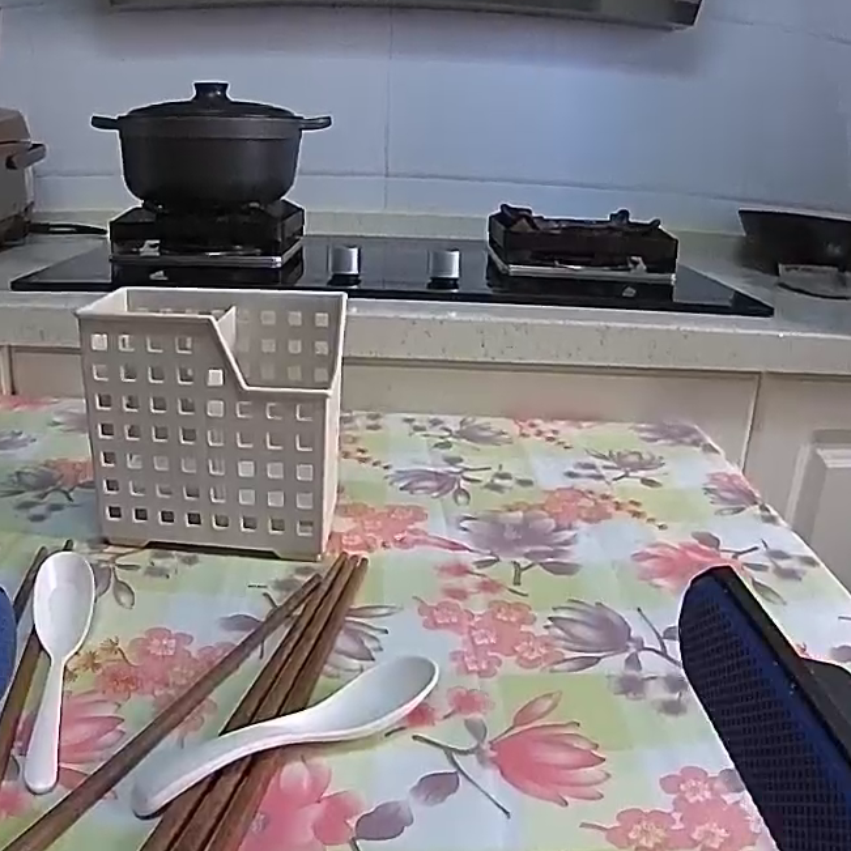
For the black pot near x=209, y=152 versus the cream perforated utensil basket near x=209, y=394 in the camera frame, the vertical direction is up.
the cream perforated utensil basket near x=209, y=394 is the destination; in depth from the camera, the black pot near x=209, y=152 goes closer
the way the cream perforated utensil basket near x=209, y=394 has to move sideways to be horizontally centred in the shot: right.
